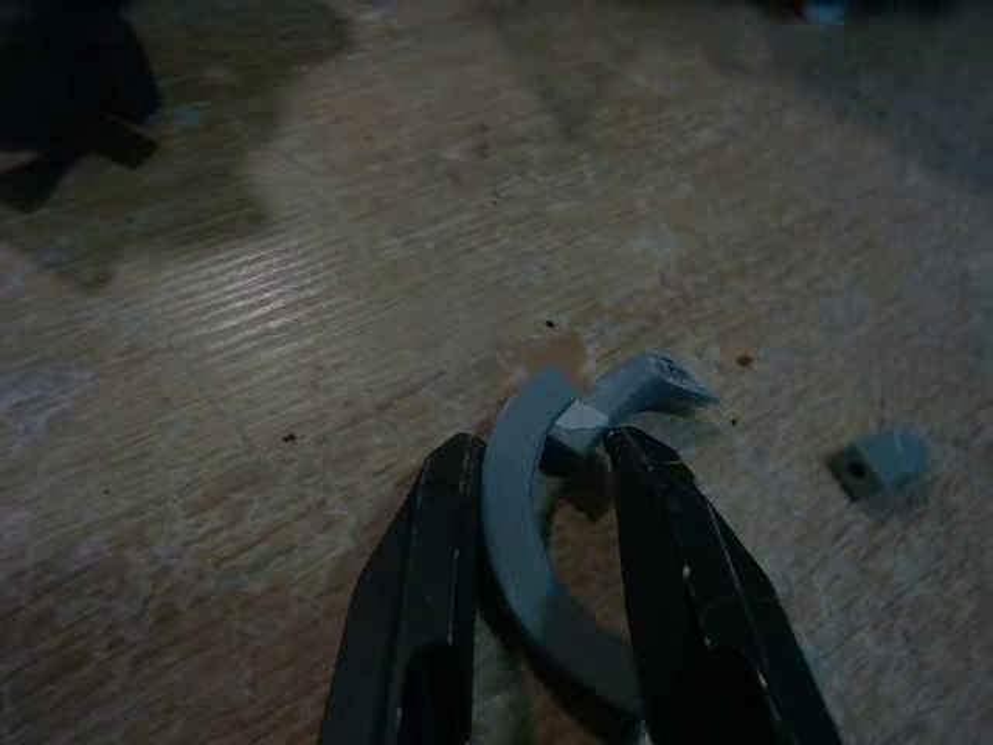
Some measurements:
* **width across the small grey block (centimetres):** 1
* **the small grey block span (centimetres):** 2
